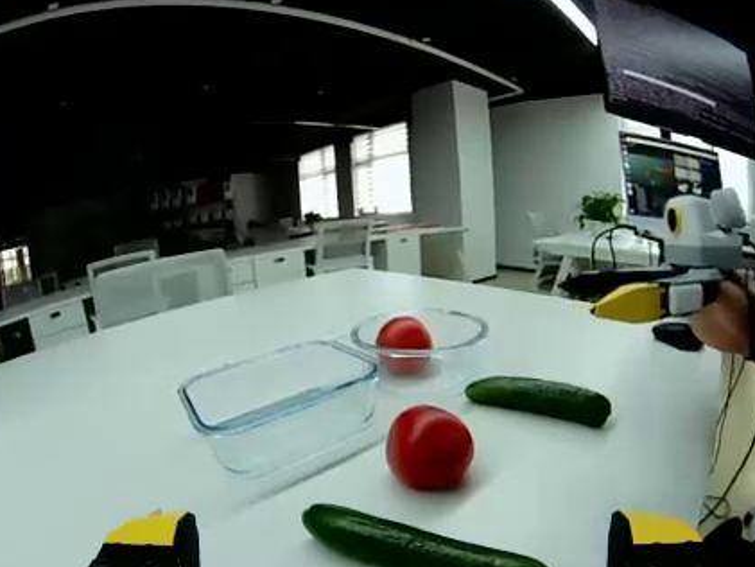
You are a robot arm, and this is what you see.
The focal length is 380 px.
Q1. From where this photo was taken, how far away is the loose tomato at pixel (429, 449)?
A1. Seen from the camera, the loose tomato at pixel (429, 449) lies at a depth of 266 mm.

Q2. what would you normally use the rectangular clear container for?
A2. storing or holding food

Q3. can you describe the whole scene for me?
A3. a white table holds a clear rectangular container, a clear round bowl with a red tomato inside, another tomato and two dark green cucumbers. yellow-tipped gripper parts show at the bottom edge, and a robotic-looking device with yellow parts is on the right. behind it is an office with white chairs, desks, bright windows and a dark ceiling.

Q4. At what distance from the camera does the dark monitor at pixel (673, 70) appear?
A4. Looking through the camera, the dark monitor at pixel (673, 70) is about 556 mm away.

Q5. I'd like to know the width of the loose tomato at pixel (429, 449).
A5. The width of the loose tomato at pixel (429, 449) is 67 mm.

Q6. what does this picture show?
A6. a white table in an office with two red tomatoes, two cucumbers and two clear glass containers on it.

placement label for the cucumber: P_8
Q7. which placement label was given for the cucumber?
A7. the cucumber's placement label is P_8.

